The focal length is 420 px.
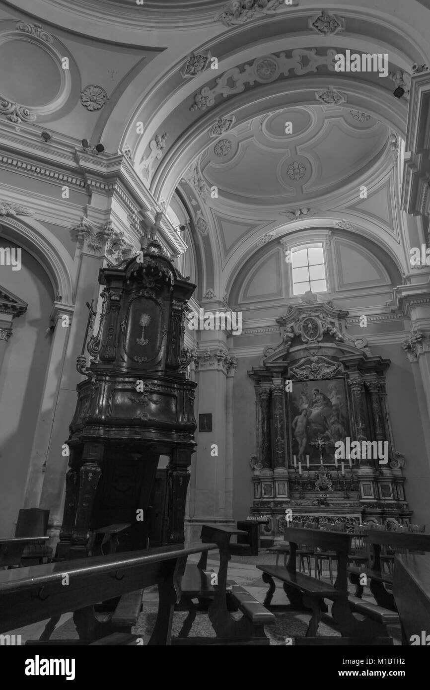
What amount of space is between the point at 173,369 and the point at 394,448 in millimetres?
7843

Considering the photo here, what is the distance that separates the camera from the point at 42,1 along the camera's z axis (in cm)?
711

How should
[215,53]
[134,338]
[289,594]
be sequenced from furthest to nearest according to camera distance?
1. [215,53]
2. [134,338]
3. [289,594]

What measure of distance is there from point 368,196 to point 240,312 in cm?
510

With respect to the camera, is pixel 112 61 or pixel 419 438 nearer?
pixel 112 61

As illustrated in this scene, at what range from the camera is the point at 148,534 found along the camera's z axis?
4855 millimetres

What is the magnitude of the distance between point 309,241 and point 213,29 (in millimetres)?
7053

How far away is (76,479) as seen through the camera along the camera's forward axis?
4371mm

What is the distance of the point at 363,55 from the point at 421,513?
952cm

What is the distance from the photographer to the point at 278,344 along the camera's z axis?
12492mm

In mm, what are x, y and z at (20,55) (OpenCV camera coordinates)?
(-3290, -4891, 7027)

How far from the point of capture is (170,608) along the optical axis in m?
2.08

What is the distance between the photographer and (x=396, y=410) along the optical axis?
10.7 meters

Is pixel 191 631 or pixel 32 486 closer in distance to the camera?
pixel 191 631

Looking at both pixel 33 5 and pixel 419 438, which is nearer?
pixel 33 5

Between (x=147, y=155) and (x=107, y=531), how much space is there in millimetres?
6916

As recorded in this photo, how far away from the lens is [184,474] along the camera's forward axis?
411cm

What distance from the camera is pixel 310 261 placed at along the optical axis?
43.7 ft

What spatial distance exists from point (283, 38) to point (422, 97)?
11.8 ft

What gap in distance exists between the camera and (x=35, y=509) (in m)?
4.93

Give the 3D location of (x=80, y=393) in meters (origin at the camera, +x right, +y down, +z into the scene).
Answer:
(-1.50, 0.54, 4.62)

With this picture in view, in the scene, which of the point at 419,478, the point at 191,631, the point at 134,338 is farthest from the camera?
the point at 419,478

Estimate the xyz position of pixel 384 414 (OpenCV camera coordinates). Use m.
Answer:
(4.34, 1.77, 10.66)
